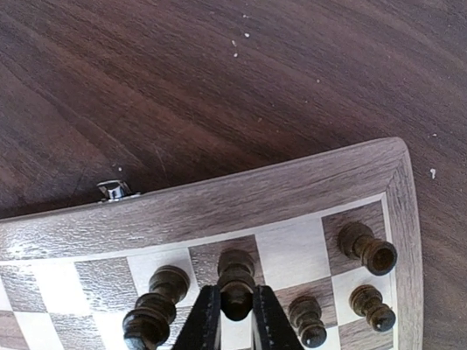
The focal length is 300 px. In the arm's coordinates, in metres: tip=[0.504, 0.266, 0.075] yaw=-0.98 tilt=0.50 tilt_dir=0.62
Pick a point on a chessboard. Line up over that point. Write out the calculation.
Chessboard: pixel (51, 281)
Spot straight below the gripper: (236, 300)
Gap right in the picture ≈ -0.101 m
Gap up in the picture ≈ -0.016 m (as if seen from straight overhead; perspective puts the point's pixel above the landing spot)
Picture right, in the arm's axes = (cos(yaw), sin(yaw)) = (cos(-0.98), sin(-0.98)) = (0.557, -0.830)
Picture up, in the arm's axes = (-sin(yaw), cos(yaw)) = (0.830, 0.557)
Move = gap right × picture right + gap up × picture up = -0.101 × (0.557, -0.830) + (-0.016) × (0.830, 0.557) = (-0.070, 0.075) m
New position = tip + move = (0.504, 0.266) + (-0.070, 0.075) = (0.434, 0.341) m
Distance to move = √((-0.070)² + 0.075²) = 0.103 m
Already lined up (within 0.02 m)? 0.103 ≥ 0.02, so no
